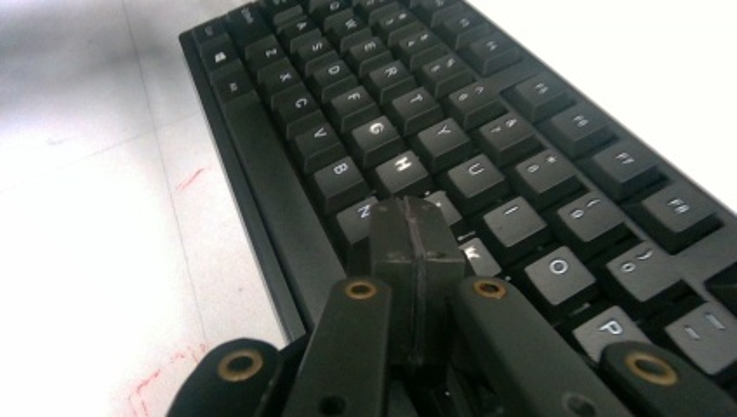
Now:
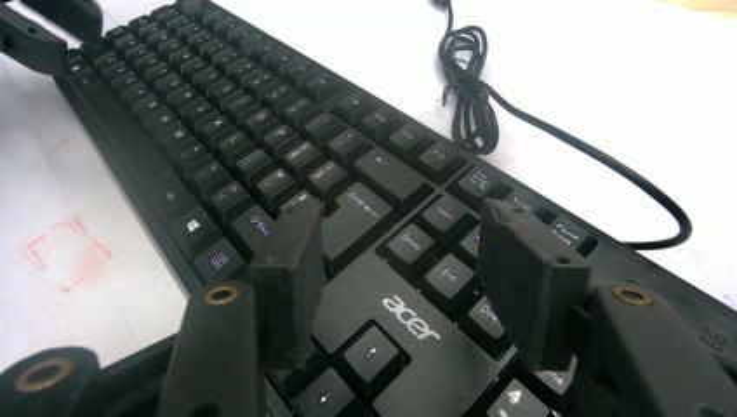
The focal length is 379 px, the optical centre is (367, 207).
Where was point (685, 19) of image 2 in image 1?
out of view
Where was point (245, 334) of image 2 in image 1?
on the gripper
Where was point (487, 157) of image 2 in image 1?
out of view
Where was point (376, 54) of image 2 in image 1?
[708, 115]
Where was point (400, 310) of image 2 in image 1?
out of view
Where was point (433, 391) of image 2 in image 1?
out of view
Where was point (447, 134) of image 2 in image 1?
out of view
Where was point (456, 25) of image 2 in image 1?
out of view
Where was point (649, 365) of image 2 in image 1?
on the gripper
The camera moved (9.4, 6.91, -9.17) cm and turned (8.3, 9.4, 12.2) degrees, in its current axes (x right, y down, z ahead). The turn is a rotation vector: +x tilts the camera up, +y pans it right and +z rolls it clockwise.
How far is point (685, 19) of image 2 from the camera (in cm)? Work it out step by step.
Match in image 1: out of view, so can't triangulate
Estimated depth ≈ 26.0 cm
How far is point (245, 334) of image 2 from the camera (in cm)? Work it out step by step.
Match in image 1: it moves with the camera, so can't triangulate
Estimated depth ≈ 5.8 cm
